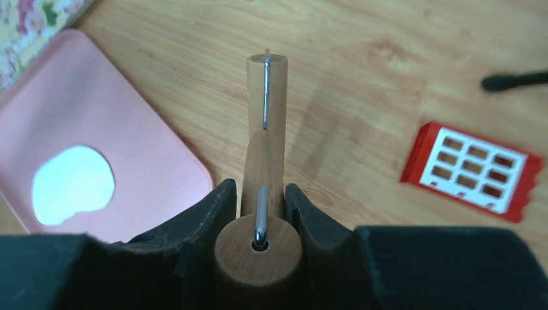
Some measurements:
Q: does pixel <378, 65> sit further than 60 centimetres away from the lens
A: Nope.
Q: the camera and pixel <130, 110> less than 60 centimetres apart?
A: Yep.
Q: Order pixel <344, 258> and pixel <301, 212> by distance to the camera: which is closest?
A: pixel <344, 258>
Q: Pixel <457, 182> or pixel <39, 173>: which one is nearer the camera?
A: pixel <457, 182>
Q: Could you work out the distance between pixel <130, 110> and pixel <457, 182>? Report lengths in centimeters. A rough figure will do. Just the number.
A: 37
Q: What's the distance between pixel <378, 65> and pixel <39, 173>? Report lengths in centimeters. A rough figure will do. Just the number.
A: 44
